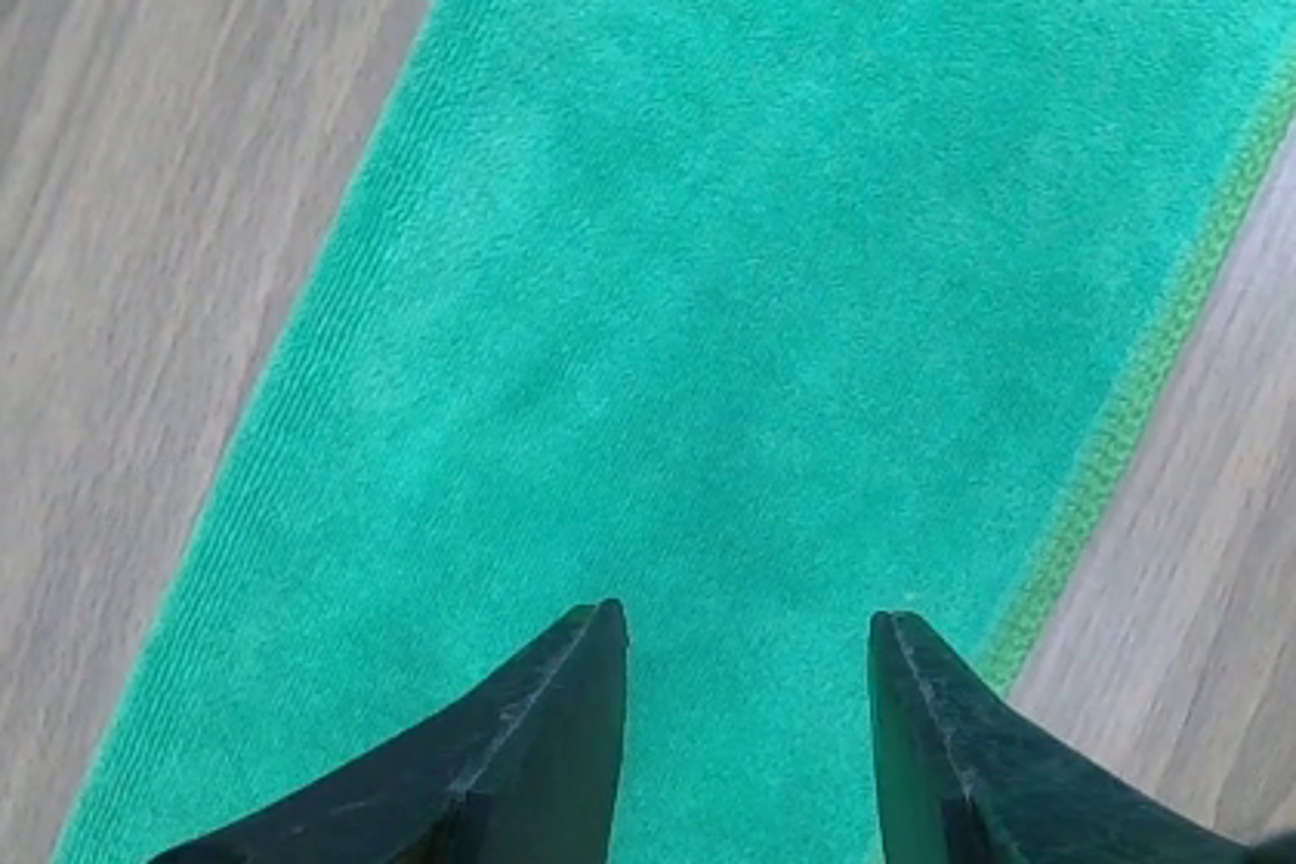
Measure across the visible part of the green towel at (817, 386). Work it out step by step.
True size ≈ 15.4 cm
Edges: (364, 164), (1090, 520)
Size in the image = √((1090 − 364)² + (520 − 164)²) = 809 px
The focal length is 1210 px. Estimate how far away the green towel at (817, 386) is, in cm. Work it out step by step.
Distance from the camera = focal length × true size / size in the image = 1210 × 15.4 / 809 = 23.0 cm
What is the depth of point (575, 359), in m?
0.229
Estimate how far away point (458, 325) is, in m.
0.227
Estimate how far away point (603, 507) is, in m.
0.232
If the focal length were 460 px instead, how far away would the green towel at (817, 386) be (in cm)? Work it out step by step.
Distance from the camera = focal length × true size / size in the image = 460 × 15.4 / 809 = 8.8 cm
